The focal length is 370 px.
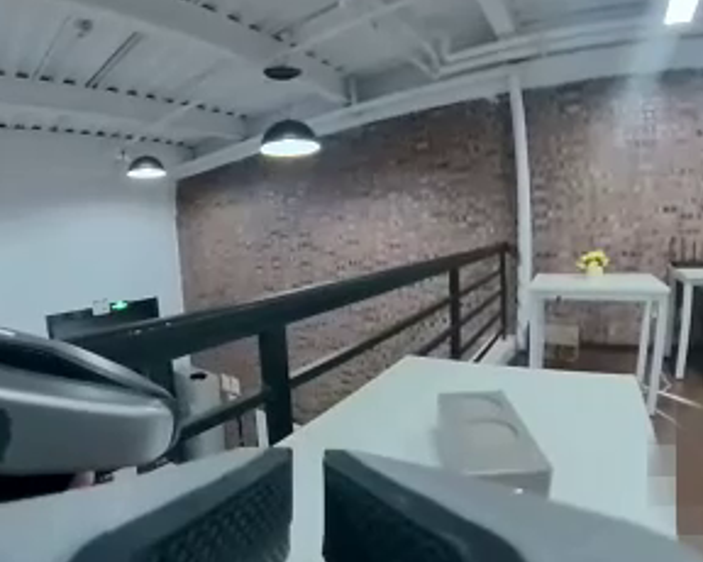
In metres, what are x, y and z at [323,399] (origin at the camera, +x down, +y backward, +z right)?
(1.408, -4.279, -0.316)

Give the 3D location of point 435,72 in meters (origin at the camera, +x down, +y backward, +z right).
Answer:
(-1.830, -2.977, 0.780)

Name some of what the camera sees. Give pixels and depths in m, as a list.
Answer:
- grey box [491, 436]: 0.483 m

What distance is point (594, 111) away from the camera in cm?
264.7

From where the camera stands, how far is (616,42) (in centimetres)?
238.3

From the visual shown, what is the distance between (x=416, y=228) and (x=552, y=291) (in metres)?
1.81

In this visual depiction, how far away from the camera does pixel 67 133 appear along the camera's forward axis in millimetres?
3853

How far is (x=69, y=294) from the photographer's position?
4.14 m

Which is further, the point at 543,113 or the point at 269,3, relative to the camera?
the point at 543,113

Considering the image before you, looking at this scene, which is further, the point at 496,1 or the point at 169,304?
the point at 169,304

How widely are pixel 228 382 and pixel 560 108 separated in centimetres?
526.1

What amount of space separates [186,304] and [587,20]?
254.15 inches

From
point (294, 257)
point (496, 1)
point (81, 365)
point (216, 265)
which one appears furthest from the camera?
point (216, 265)

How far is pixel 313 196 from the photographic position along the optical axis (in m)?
4.24

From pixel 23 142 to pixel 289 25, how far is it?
12.261ft

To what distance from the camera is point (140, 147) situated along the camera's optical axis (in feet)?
15.57

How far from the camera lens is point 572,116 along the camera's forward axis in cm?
274.2

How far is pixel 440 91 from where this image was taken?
3169mm
